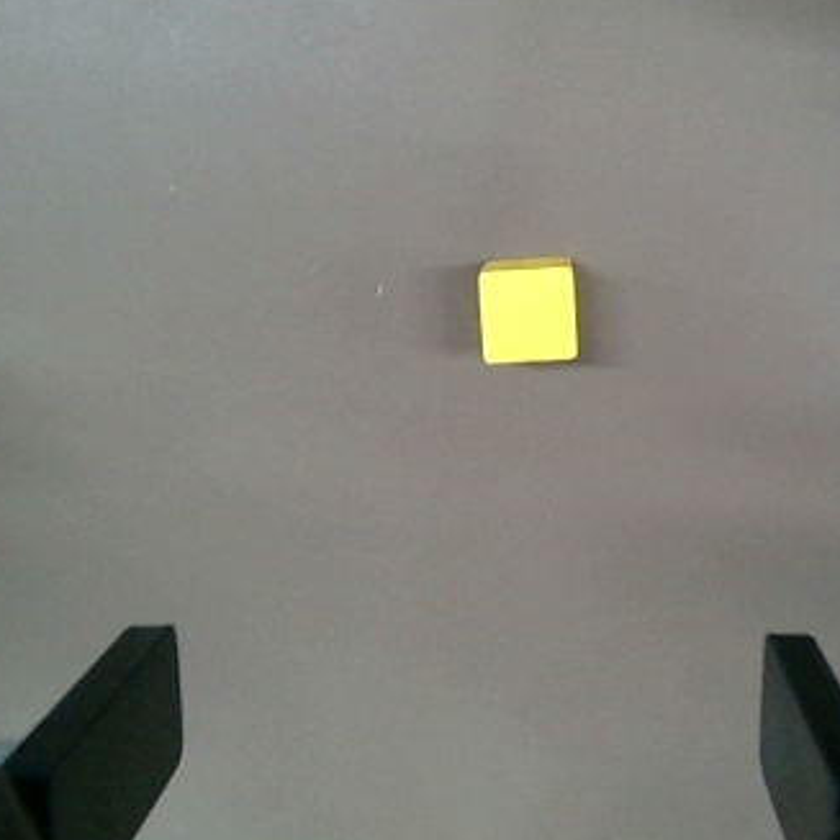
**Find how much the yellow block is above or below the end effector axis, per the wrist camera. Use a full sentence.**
The gripper's vertical error to the yellow block, expressed in its own frame, is 0.020 m up.

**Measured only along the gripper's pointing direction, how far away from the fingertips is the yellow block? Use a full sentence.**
Counting only the direction the gripper points, the yellow block is ahead of the jaw tips by 0.358 m.

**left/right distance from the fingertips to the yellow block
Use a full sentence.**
Compared with the fingertips, the yellow block sits off to the side by 0.004 m to the right.

